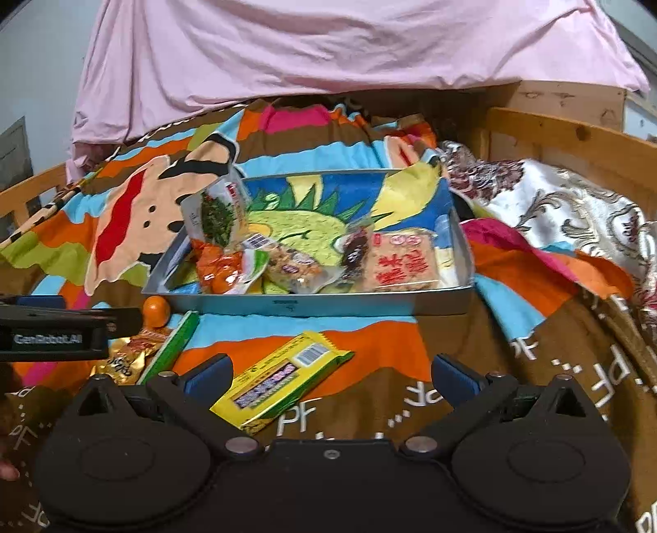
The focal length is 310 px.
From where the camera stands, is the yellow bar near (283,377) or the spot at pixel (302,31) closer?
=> the yellow bar near (283,377)
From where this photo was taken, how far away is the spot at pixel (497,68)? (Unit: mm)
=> 418 millimeters
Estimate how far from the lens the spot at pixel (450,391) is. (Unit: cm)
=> 10.6 centimeters
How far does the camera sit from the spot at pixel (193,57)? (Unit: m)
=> 0.573 meters
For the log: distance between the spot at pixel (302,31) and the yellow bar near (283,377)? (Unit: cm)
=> 67.4 centimeters
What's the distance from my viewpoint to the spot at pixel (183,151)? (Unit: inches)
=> 19.5 inches
